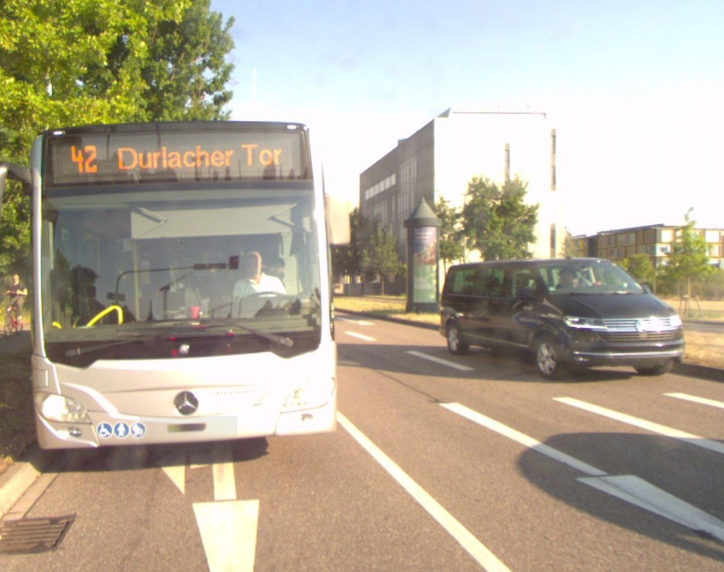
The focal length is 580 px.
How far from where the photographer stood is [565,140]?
85177mm

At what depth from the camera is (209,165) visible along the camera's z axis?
4606mm

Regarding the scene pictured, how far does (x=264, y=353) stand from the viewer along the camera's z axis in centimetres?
455

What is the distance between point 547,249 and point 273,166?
8338 cm

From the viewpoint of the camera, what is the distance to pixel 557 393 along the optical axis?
30.6 ft

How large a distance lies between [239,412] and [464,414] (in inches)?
160

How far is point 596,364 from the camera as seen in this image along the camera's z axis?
9045mm

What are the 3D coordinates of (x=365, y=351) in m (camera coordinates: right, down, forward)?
(-0.05, 1.62, 14.88)

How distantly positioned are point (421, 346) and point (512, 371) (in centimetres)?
461

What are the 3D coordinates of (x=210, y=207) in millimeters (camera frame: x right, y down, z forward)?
(-1259, -635, 4608)

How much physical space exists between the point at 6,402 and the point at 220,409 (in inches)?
148

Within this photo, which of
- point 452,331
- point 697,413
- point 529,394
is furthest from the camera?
point 452,331

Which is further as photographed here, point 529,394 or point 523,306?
point 523,306

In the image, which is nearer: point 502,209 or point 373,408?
point 373,408

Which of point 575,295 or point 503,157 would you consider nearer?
point 575,295

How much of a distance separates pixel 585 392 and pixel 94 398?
740 cm

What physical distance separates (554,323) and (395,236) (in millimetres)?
70650

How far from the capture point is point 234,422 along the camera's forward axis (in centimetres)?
444

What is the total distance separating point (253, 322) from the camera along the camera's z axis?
15.6 ft

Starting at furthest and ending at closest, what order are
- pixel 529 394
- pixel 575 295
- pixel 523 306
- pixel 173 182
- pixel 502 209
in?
pixel 502 209
pixel 575 295
pixel 523 306
pixel 529 394
pixel 173 182

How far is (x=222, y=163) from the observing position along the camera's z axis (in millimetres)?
4633

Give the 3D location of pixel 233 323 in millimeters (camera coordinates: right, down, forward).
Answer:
(-1041, 295, 4494)

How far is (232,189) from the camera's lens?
4.66 metres
